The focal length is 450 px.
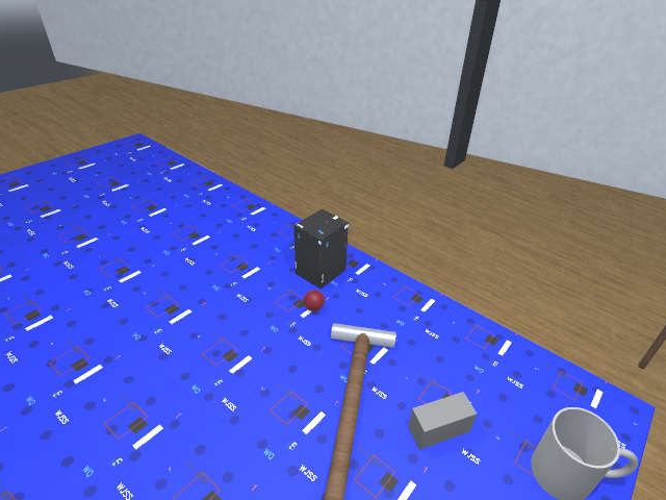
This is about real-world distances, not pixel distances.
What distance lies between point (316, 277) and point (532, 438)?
0.46 meters

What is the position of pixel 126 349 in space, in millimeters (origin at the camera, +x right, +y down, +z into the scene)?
(-336, 162, 762)

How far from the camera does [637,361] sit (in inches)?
72.00

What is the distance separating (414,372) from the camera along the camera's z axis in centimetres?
72.7

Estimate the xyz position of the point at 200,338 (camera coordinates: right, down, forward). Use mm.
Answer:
(-224, 150, 782)

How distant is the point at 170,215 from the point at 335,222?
44.2cm

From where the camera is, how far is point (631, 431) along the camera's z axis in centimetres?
64.2

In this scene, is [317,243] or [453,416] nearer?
[453,416]

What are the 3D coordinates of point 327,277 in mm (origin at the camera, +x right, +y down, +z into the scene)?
(-11, 54, 882)

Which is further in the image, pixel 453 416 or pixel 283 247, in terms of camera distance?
pixel 283 247

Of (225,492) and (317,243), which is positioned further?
(317,243)

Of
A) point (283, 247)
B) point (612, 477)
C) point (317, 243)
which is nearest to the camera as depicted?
point (612, 477)

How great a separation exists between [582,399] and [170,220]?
0.91m

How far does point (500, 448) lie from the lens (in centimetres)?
62.4

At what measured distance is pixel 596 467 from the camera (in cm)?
50.8

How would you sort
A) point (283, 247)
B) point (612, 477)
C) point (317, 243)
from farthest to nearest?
point (283, 247), point (317, 243), point (612, 477)

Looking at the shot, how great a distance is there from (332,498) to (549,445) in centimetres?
28.4

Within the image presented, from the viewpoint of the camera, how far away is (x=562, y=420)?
585 millimetres

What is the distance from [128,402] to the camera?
68.4 cm

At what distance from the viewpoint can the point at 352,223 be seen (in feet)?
8.57

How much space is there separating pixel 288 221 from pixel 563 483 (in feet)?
2.46

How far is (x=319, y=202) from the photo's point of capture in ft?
9.13

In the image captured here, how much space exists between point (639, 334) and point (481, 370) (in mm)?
1702
